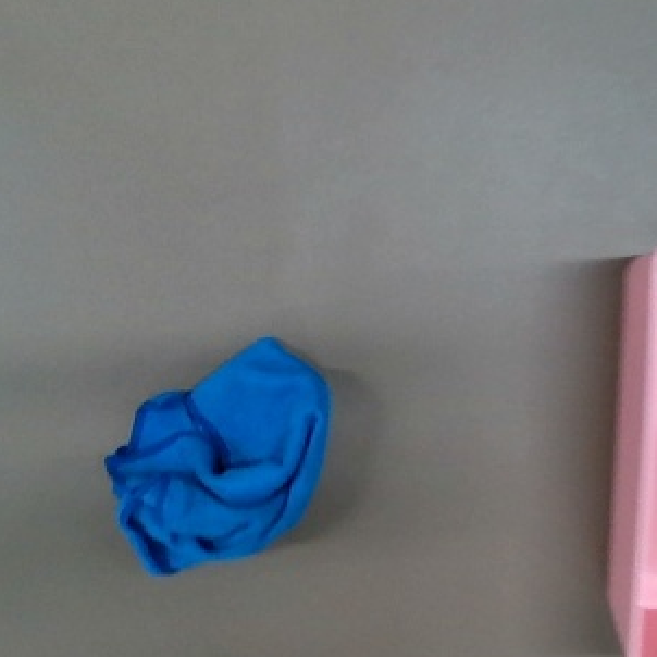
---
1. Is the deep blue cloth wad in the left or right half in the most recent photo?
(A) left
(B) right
A
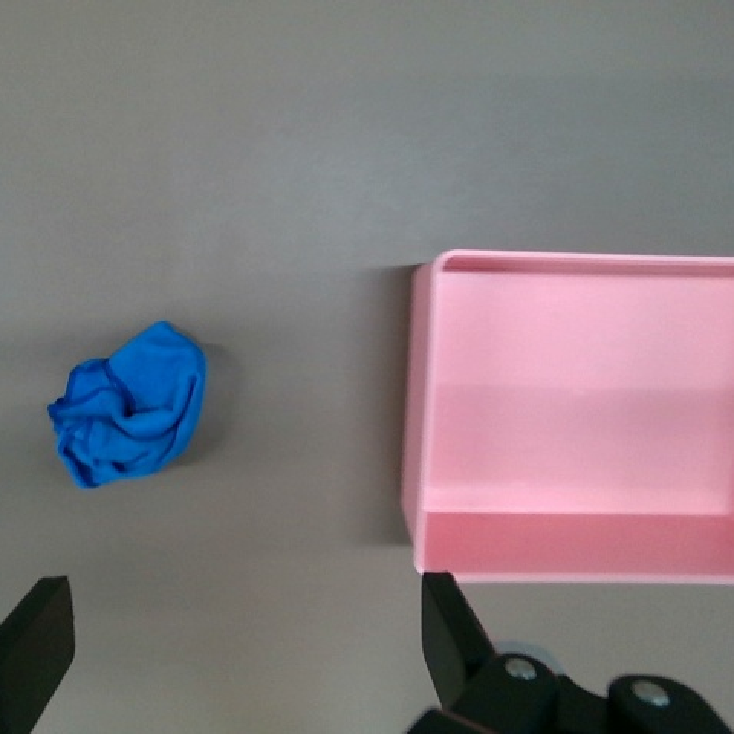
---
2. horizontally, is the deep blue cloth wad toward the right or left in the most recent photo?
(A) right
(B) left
B
